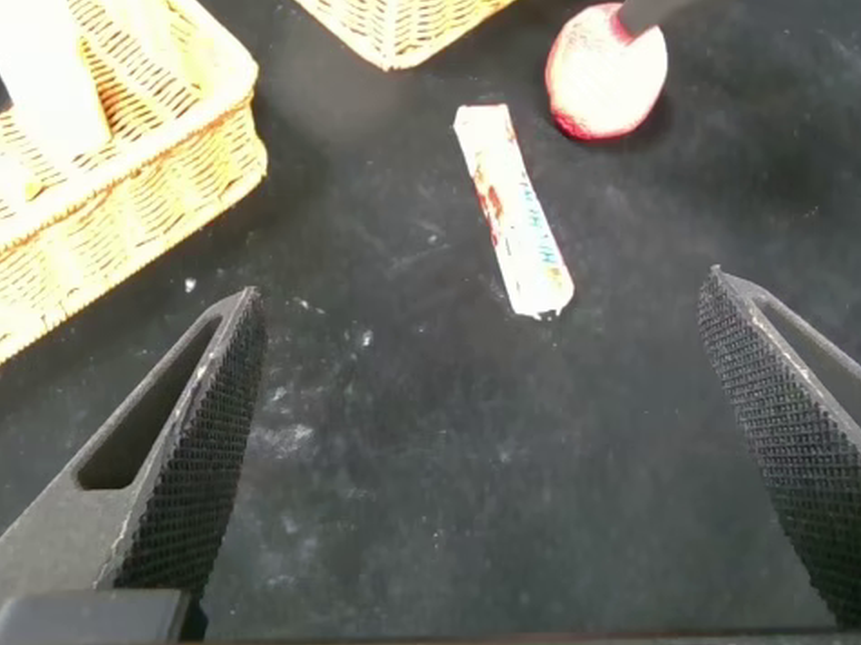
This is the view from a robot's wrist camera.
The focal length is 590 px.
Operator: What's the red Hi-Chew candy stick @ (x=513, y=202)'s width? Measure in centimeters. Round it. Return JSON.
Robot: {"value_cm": 3}
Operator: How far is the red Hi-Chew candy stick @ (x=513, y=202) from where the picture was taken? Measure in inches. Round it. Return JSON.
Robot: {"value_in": 12}
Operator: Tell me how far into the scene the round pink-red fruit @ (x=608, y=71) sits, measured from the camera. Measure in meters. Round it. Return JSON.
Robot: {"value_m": 0.32}
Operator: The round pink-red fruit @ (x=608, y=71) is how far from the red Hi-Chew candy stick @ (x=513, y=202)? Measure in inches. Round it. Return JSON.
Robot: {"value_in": 4}
